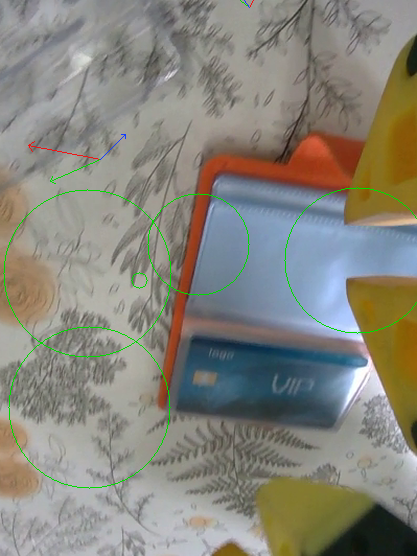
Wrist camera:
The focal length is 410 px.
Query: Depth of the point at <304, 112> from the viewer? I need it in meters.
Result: The point at <304, 112> sits about 0.147 meters away.
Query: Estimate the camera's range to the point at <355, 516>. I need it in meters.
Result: Its depth is about 0.138 meters.
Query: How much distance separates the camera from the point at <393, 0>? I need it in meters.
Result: I'd estimate 0.128 meters.
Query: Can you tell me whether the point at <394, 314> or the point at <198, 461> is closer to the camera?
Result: The point at <394, 314> sits closer.
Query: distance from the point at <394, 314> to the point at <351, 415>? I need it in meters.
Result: My estimate is 0.187 meters.
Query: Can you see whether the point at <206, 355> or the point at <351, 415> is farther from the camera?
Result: The more distant is the point at <351, 415>.
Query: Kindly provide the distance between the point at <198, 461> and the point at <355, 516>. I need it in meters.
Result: My estimate is 0.133 meters.
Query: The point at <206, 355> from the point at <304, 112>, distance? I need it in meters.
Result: Just about 0.113 meters.
